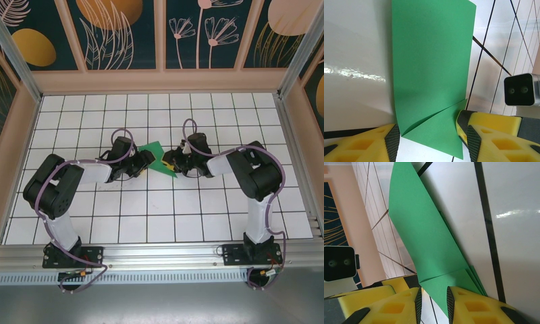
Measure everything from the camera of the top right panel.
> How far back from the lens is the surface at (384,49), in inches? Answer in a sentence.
The distance from the camera to the surface at (384,49) is 3.1 in.
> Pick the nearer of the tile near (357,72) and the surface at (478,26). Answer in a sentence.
In the comparison between the tile near (357,72) and the surface at (478,26), the closer to the camera is the tile near (357,72).
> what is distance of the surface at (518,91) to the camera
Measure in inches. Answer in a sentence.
The surface at (518,91) is at a depth of 6.9 in.
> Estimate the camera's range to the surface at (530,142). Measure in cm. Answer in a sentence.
The surface at (530,142) appears at a camera distance of 6.6 cm.
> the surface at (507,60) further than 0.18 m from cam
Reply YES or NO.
YES
